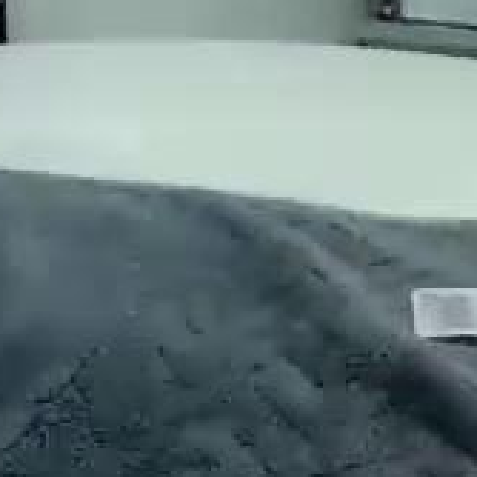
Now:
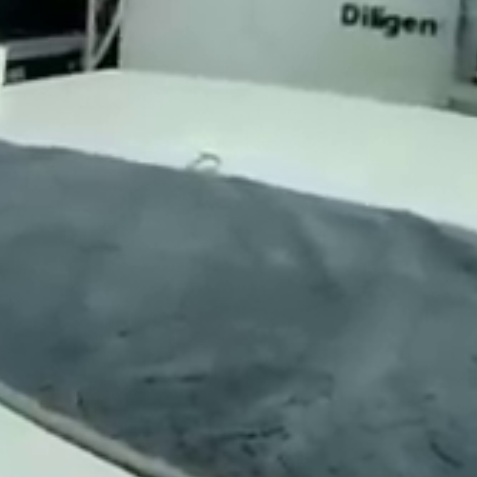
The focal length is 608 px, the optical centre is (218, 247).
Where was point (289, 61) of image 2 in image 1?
[185, 17]
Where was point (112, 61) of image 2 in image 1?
out of view
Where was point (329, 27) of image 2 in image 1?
out of view
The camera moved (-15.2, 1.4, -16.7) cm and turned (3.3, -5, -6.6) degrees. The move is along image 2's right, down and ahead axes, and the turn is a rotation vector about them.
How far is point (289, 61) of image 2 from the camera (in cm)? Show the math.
Same point in image 1: (185, 17)
Lens distortion: too large to triangulate
Depth ≈ 284.8 cm
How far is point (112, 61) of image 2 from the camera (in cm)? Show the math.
Same point in image 1: out of view, so can't triangulate
Depth ≈ 312.6 cm
